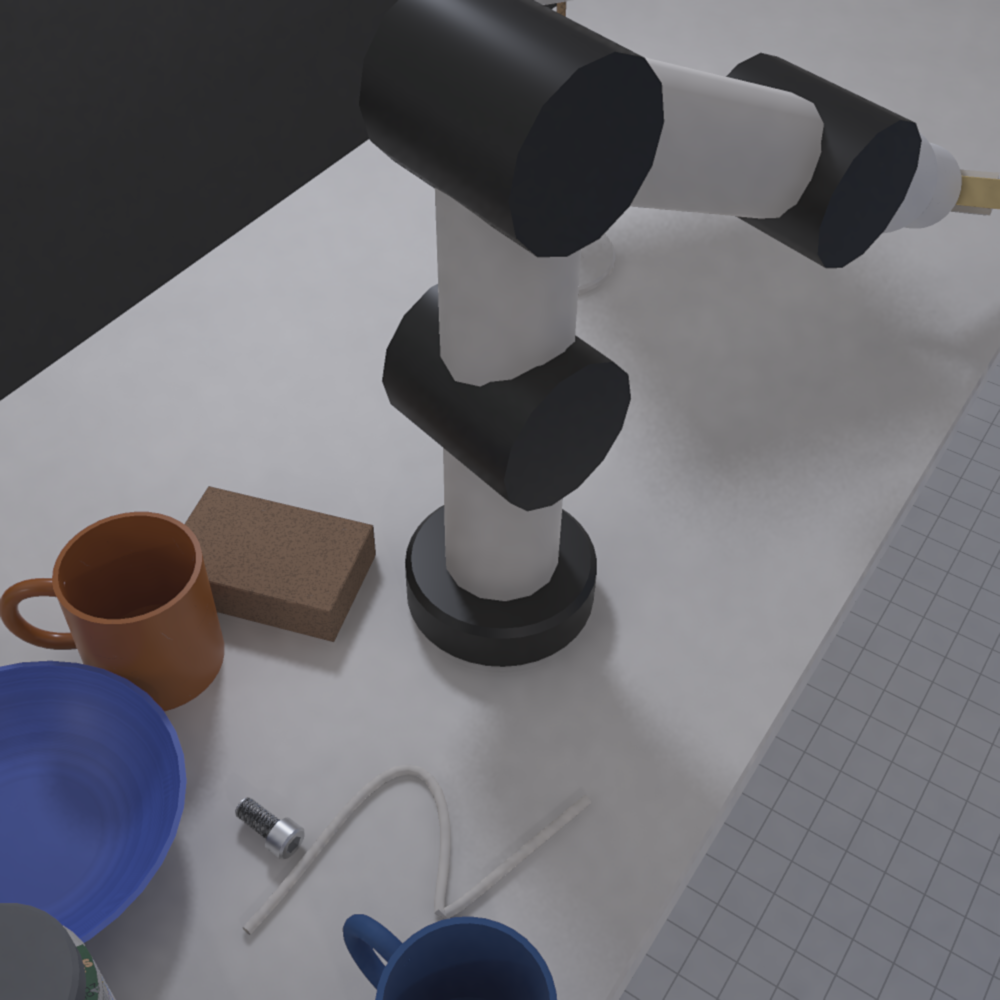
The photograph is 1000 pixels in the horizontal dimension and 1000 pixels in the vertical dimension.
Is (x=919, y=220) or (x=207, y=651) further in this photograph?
(x=919, y=220)

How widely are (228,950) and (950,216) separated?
804 millimetres

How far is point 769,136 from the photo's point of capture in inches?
23.40

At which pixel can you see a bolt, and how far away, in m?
(271, 828), 0.621 m

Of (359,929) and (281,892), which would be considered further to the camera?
(281,892)

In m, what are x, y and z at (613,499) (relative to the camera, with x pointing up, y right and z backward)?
(0.000, 0.074, -0.798)

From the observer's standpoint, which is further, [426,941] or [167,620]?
[167,620]

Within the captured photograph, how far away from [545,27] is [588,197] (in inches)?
2.64

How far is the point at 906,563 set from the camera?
6.521 feet

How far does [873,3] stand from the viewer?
1285 millimetres

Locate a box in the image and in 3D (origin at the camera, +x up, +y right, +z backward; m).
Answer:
(281,561), at (-0.036, -0.128, -0.719)

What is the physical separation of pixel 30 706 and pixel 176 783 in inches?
4.15

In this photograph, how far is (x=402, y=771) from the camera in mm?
654

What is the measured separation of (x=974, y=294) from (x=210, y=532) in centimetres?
60.9

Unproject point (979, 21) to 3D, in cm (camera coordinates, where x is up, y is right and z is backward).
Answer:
(49.1, 49.2, -126.2)

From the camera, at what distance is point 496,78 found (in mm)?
460

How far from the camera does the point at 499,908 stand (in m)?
0.608

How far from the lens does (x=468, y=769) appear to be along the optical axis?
66.1cm

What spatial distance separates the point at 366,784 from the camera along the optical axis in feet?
2.128
